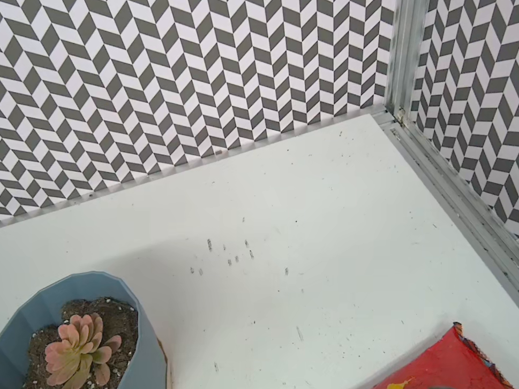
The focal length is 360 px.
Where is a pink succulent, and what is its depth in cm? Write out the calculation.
Position in the image: (79, 349)
Endpoints: (45, 355), (115, 351)
Apparent span = √((115 − 45)² + (355 − 351)²) = 70 px
True span ≈ 5.8 cm
Depth = focal length × true span ÷ apparent span = 360 × 5.8 ÷ 70 = 29.8 cm
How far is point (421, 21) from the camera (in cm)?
52.4
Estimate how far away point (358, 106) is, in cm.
63.5
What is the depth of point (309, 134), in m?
0.60
